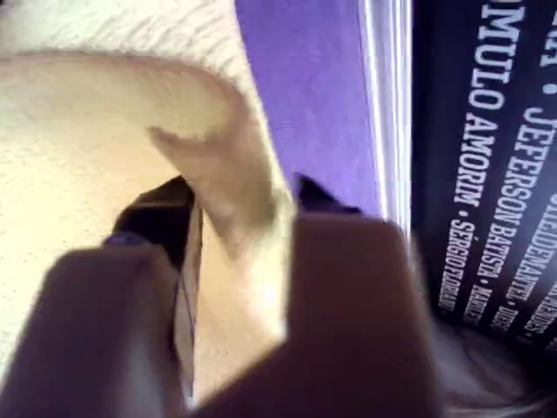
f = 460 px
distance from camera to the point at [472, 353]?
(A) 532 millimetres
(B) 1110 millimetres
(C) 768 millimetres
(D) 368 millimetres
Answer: C
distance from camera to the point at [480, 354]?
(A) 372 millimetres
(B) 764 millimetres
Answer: B
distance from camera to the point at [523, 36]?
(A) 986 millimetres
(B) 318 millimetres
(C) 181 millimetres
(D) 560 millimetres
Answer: B
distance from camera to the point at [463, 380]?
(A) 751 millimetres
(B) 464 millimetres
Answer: A
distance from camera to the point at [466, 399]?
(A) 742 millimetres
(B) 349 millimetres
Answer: A
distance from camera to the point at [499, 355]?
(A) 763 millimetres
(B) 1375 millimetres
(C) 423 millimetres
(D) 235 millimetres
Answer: A
